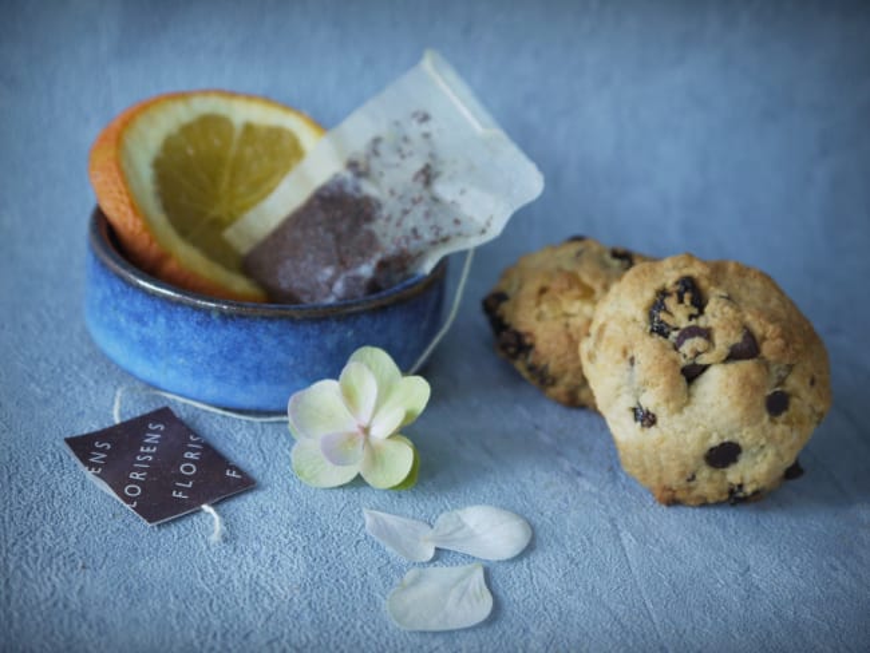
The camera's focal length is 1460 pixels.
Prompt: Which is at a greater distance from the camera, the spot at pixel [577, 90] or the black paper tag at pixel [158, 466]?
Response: the spot at pixel [577, 90]

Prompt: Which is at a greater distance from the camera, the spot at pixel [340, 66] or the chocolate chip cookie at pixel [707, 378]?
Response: the spot at pixel [340, 66]

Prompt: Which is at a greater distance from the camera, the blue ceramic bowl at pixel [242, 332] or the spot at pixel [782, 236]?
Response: the spot at pixel [782, 236]

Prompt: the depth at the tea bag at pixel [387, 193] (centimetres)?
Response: 38.0 centimetres

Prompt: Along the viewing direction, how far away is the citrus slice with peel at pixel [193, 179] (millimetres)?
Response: 392 millimetres

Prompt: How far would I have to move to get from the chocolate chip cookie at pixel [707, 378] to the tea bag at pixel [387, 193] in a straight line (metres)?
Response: 0.099 metres

